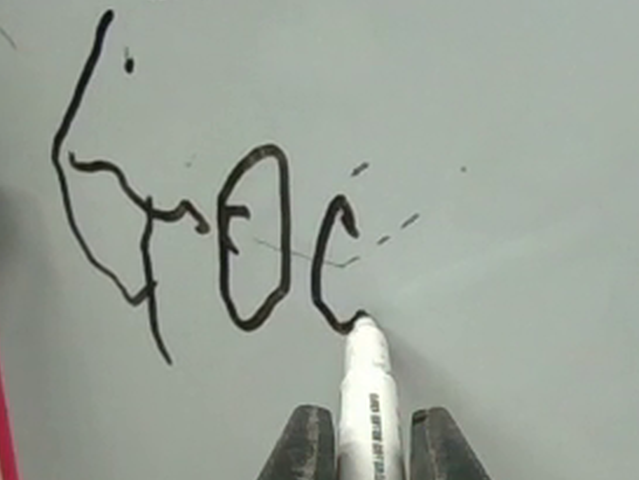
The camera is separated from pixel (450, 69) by 18.1 centimeters.
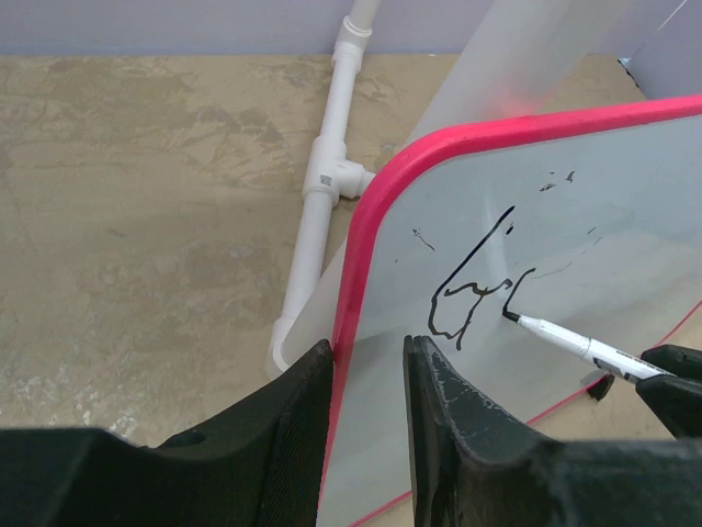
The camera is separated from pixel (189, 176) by 42.7 centimeters.
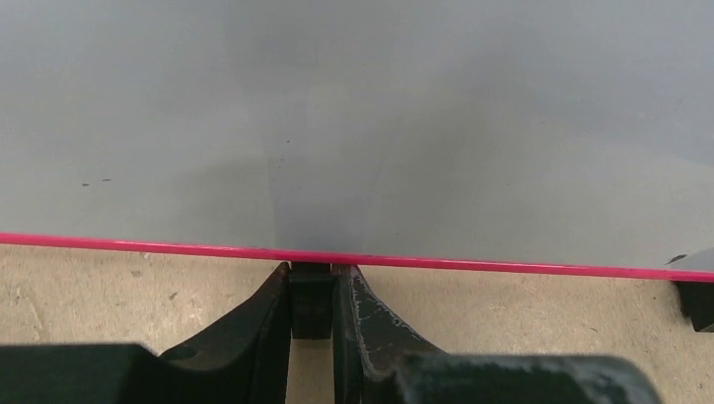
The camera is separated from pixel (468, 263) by 14.2 centimeters.
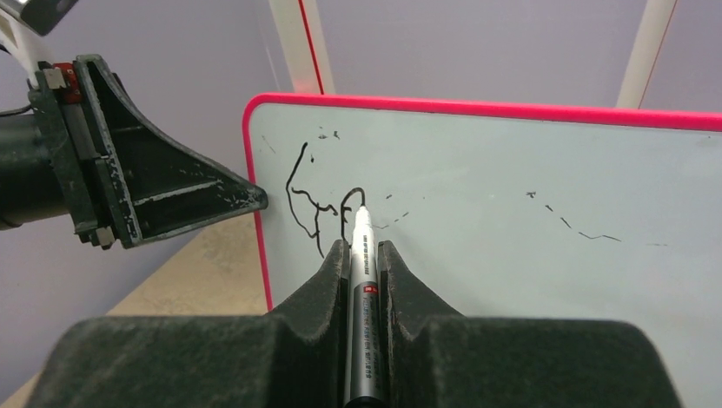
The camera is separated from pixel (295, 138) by 23.9 centimeters.
